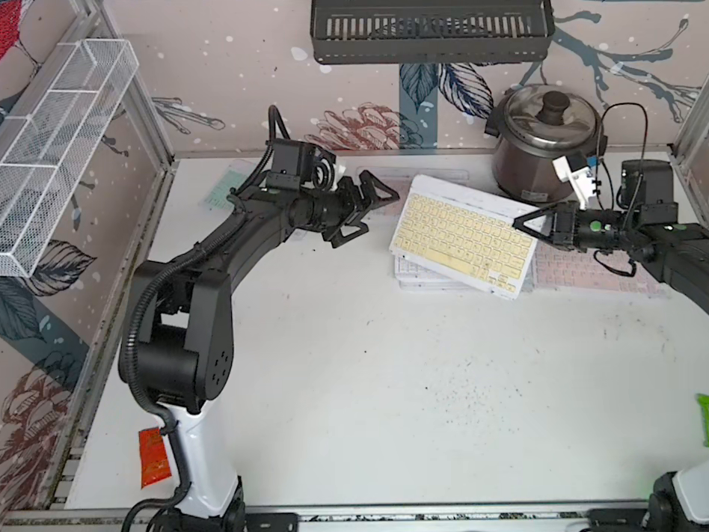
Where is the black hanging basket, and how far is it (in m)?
(351, 22), 0.955 m
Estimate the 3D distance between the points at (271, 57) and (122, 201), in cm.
45.3
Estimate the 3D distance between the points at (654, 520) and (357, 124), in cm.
88.7
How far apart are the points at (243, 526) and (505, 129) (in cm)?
76.3
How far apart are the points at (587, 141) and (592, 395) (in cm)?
45.0
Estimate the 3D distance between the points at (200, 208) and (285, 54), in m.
0.366
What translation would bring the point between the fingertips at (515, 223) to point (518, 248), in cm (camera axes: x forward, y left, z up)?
-1.1, -0.2, -3.7
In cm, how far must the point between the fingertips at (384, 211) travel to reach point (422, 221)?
6.8
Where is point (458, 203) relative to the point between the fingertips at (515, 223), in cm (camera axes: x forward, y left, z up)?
5.7, 8.2, 3.0
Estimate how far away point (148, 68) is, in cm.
108.9
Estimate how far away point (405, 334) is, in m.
0.959
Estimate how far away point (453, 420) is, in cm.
85.7
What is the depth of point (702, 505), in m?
0.615
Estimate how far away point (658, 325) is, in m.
0.958
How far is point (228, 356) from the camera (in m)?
0.562
